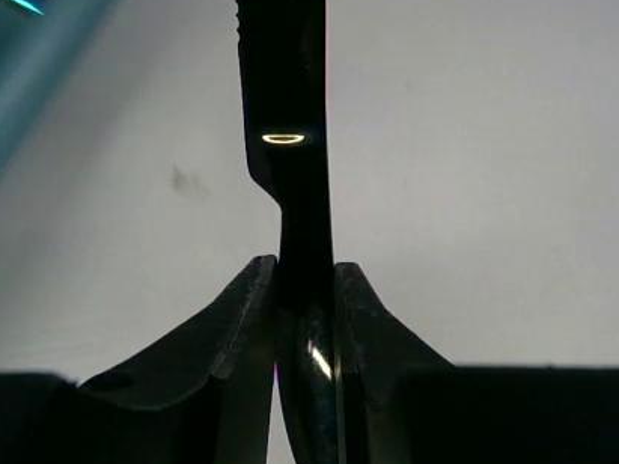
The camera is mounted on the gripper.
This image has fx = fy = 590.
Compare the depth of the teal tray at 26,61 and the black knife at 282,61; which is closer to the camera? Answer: The black knife
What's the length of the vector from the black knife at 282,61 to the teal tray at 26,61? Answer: 157mm
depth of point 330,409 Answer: 136mm
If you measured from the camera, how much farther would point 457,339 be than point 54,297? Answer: 64mm
